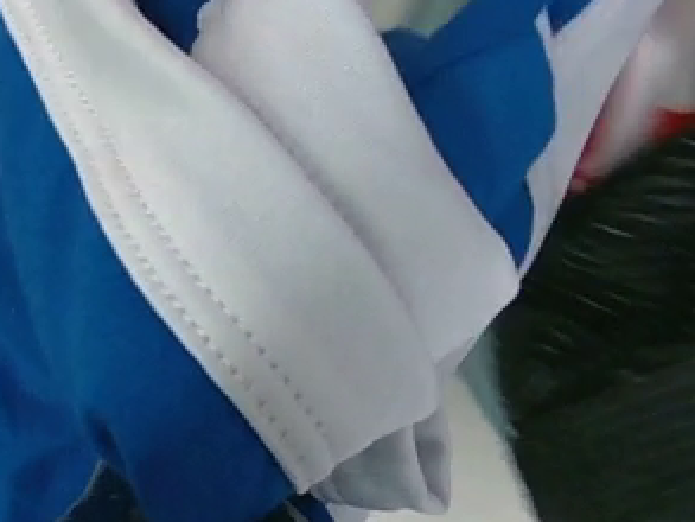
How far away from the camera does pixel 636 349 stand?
11.12 inches

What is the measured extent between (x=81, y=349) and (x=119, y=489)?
0.053 feet

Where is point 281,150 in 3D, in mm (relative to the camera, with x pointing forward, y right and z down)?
(109, -7, -12)

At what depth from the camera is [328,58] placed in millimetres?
115

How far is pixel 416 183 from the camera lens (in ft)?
0.39

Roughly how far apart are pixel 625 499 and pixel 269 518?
0.659ft

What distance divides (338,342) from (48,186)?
38mm

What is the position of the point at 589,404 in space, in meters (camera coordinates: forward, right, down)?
(0.279, 0.062, 0.038)

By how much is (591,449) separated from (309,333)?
0.19 metres

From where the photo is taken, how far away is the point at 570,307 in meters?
0.29

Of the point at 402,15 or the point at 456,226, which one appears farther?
the point at 402,15

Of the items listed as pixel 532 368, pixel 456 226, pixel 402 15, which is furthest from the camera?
pixel 402 15

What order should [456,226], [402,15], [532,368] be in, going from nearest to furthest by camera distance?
1. [456,226]
2. [532,368]
3. [402,15]

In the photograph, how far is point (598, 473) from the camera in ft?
0.92

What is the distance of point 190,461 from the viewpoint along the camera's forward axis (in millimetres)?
104

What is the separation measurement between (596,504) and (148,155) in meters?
0.21

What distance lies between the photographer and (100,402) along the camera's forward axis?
4.23 inches

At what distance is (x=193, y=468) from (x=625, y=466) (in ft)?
0.64

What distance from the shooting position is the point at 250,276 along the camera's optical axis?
0.348ft

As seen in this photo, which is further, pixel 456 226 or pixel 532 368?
pixel 532 368

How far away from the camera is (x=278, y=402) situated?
10.6 cm

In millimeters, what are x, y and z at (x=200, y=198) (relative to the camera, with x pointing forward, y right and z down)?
(107, -16, -7)
